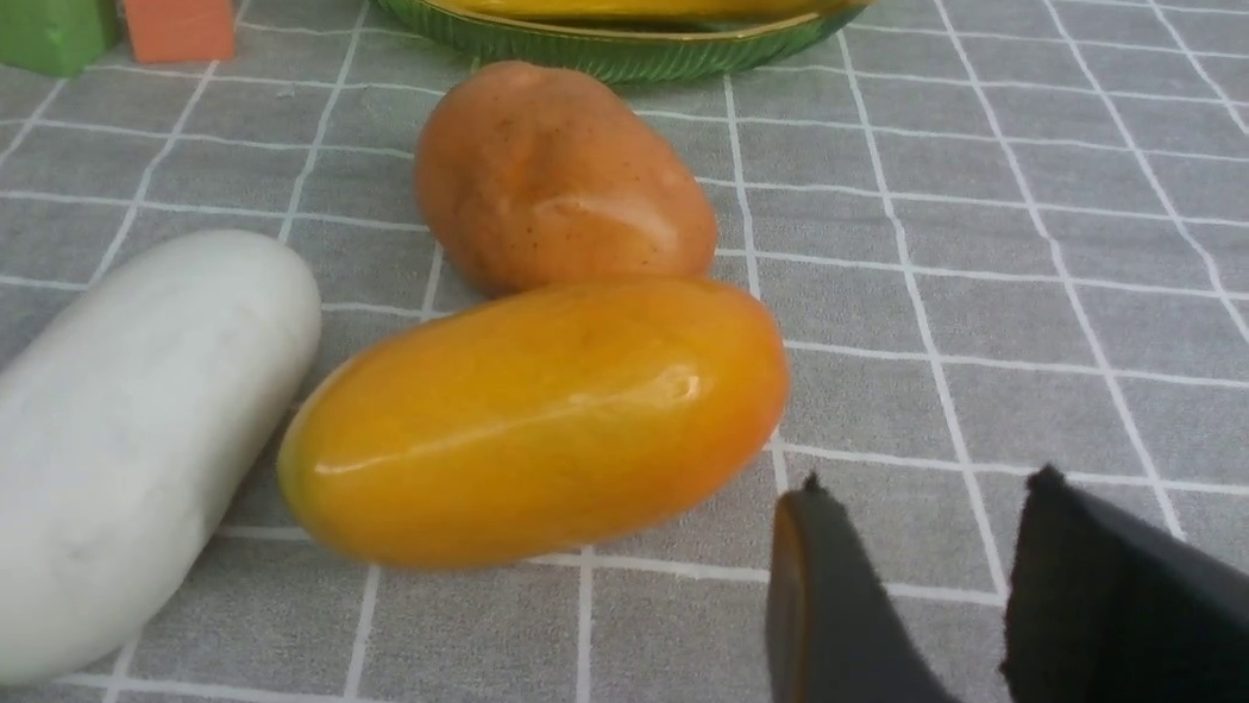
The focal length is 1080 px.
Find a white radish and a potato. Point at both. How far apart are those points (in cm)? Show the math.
White radish: at (107, 456), depth ~ 21.2 cm
Potato: at (558, 177), depth ~ 27.4 cm
Gap across the image ~ 11.0 cm
Depth gap = 27.4 - 21.2 = 6.2 cm
Distance = sqrt(gap across the image**2 + depth gap**2) = sqrt(11.0**2 + 6.2**2) = 12.6 cm
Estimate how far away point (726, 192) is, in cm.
36.3
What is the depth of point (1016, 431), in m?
0.29
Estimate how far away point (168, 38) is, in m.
0.40
